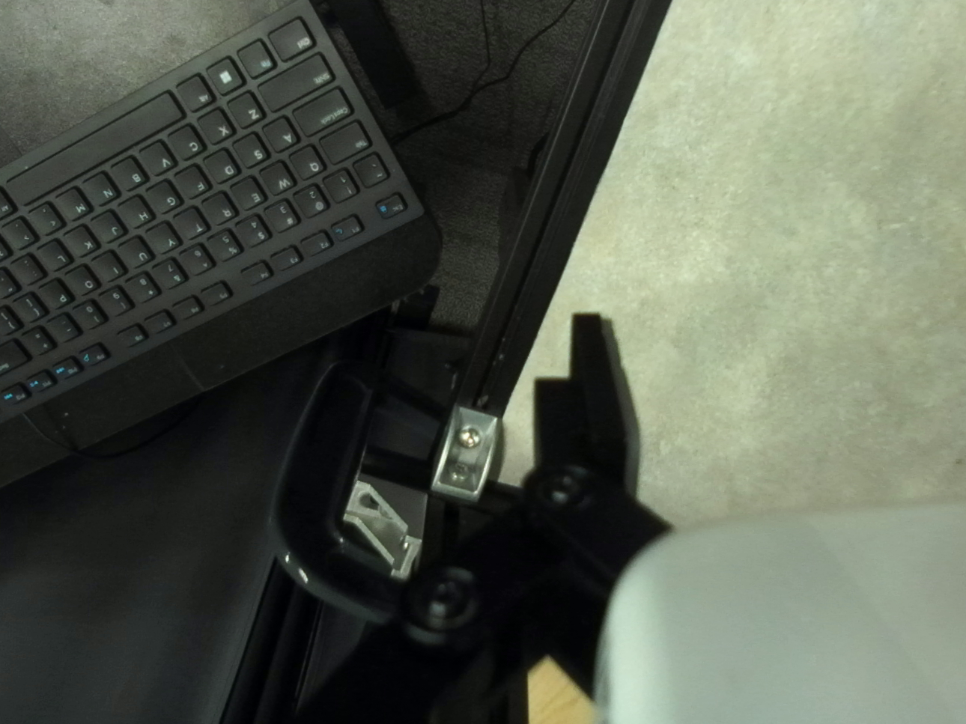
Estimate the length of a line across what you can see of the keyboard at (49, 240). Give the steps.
Real span ~ 12.7 cm
Edges: (8, 165), (119, 366)
Apparent span = sqrt((119 - 8)**2 + (366 - 165)**2) = 230 px
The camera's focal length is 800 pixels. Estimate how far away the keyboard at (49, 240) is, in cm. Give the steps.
Depth = focal length * real span / apparent span = 800 * 12.7 / 230 = 44.2 cm
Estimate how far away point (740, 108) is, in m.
0.269
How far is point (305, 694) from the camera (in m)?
0.652
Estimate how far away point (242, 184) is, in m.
0.441
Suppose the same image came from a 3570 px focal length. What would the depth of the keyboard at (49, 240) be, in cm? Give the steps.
Depth = focal length * real span / apparent span = 3570 * 12.7 / 230 = 197.1 cm
